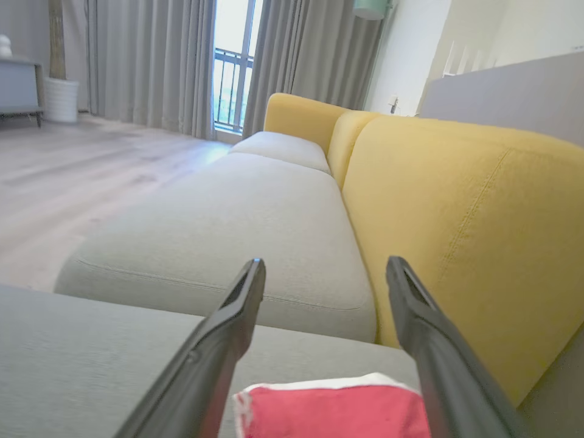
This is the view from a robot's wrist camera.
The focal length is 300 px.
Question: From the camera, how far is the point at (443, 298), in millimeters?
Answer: Close to 439mm.

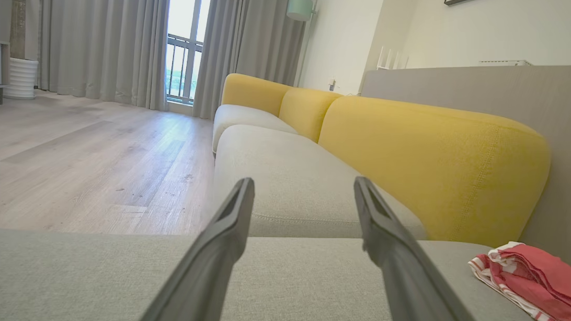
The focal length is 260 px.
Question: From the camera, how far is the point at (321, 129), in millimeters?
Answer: Close to 1739mm.

